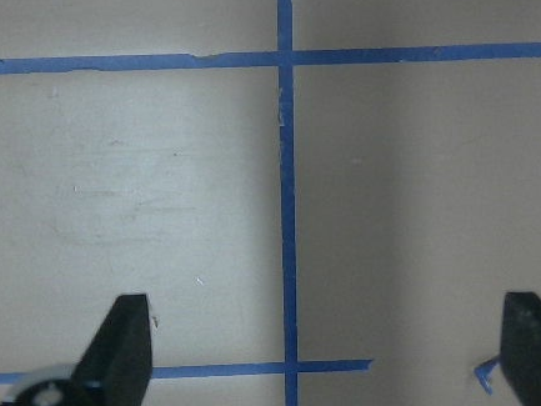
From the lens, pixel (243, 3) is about 0.372 m away.
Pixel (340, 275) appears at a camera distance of 0.438 m.
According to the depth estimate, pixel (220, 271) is 0.436 m from the camera.
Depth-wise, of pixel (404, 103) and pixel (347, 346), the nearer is pixel (404, 103).
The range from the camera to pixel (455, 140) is 0.404 m.
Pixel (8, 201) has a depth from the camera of 0.416 m.
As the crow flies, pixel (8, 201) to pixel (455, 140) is 0.317 m.
